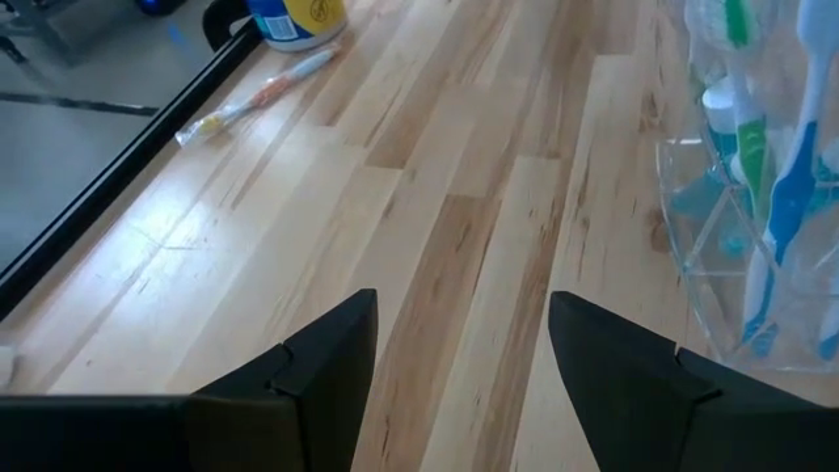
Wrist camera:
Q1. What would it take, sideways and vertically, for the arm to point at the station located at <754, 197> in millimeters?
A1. 136 mm right, then 10 mm up

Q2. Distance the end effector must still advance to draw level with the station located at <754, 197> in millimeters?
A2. Around 85 mm

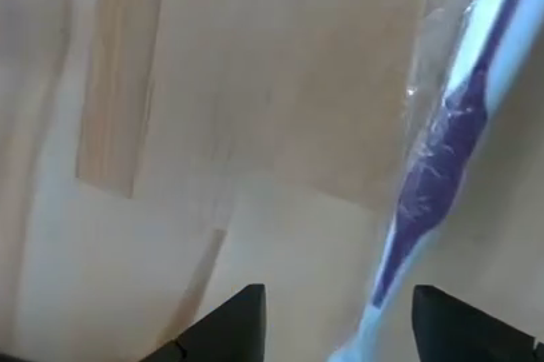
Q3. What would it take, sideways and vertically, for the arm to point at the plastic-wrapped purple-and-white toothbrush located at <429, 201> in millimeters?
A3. 21 mm right, then 27 mm up

